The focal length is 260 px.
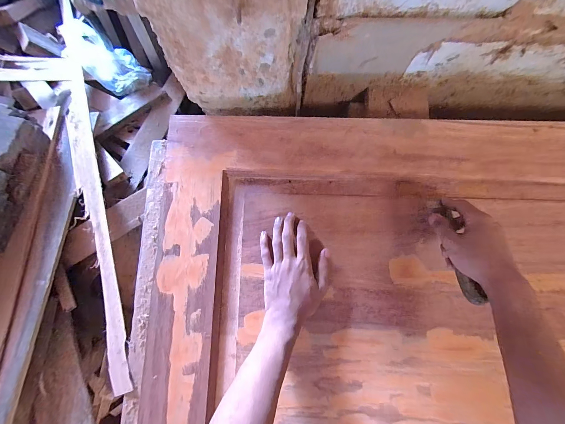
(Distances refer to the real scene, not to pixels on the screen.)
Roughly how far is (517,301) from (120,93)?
100.4cm

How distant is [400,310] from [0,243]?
80.1cm

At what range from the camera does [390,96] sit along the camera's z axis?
56.6 centimetres

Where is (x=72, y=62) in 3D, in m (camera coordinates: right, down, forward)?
(-0.564, -0.400, 0.699)

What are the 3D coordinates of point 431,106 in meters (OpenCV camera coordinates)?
(0.369, -0.260, 0.646)

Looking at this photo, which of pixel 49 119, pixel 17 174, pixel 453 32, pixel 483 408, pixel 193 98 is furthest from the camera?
pixel 49 119

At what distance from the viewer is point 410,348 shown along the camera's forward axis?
40.5 cm

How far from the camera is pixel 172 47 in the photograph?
0.39 meters

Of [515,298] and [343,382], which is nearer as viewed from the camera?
[515,298]

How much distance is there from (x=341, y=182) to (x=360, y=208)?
0.181 ft

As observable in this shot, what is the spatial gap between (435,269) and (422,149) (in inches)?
7.93

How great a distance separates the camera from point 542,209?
0.44m

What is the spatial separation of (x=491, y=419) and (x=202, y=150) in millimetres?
616

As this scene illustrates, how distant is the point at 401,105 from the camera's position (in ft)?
1.84

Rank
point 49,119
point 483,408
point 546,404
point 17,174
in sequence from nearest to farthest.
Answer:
point 546,404 → point 483,408 → point 17,174 → point 49,119

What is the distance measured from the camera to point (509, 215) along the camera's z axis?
436 millimetres

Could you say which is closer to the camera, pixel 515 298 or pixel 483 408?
pixel 515 298

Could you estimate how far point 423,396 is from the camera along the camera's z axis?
0.40m

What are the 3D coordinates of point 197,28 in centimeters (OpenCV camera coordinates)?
(-11.5, -24.7, 35.0)

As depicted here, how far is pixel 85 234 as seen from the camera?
561 mm

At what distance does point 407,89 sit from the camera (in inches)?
22.21

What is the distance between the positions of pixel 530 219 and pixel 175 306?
60.1 centimetres

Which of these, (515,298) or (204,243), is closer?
(515,298)
